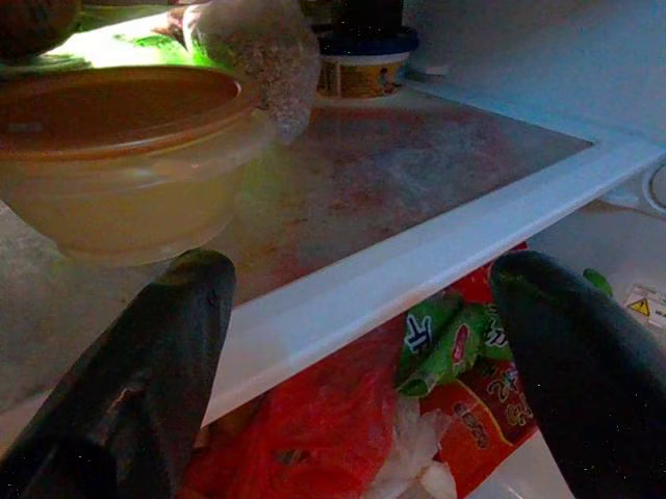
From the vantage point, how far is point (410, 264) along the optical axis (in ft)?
0.609

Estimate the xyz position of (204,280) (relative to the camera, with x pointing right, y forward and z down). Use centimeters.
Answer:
(-2.6, 8.4, 0.6)

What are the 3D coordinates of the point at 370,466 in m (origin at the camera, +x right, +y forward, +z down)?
(0.020, 0.250, 0.129)

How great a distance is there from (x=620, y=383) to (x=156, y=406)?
0.067 metres

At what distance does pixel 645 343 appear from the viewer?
0.063 meters

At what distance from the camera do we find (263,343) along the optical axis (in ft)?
0.482

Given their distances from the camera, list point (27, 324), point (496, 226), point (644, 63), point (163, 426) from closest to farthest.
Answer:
point (163, 426) → point (27, 324) → point (496, 226) → point (644, 63)

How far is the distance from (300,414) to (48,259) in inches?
6.24

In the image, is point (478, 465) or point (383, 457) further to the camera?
point (478, 465)

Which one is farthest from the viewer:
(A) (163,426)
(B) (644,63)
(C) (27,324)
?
(B) (644,63)

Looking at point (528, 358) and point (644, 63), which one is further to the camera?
point (644, 63)

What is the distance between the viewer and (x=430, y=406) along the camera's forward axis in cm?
31.9

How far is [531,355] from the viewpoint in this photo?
8.5cm

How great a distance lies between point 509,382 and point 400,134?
0.716ft

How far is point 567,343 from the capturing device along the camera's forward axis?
0.235 feet

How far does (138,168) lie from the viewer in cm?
14.8

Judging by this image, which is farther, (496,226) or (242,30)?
(242,30)

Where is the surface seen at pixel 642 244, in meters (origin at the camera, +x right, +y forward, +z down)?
(0.239, 0.329, -0.003)

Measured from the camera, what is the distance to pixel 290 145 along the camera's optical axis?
0.304m

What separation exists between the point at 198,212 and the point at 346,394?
14.8 cm

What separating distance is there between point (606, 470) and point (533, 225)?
170 millimetres

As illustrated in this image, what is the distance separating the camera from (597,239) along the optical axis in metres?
0.352

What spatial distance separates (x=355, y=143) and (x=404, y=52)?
0.139 meters
